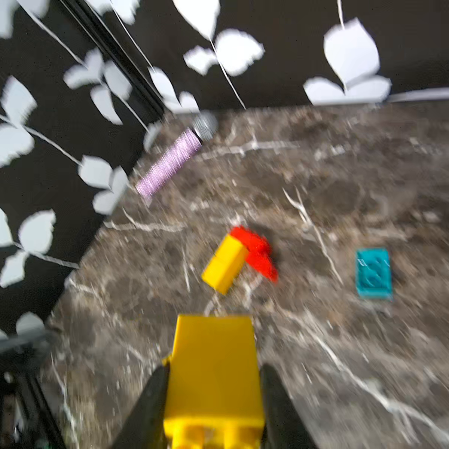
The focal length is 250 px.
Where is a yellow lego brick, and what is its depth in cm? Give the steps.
Pixel: (214, 401)
Edge pixels: (168, 382), (259, 382)
Size in the image = 259 - 168 = 91 px
True size ~ 3.1 cm
Distance = focal length * true size / size in the image = 250 * 3.1 / 91 = 8.5 cm
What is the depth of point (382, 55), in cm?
37.6
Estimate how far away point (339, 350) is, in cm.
29.2
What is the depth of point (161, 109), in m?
0.768
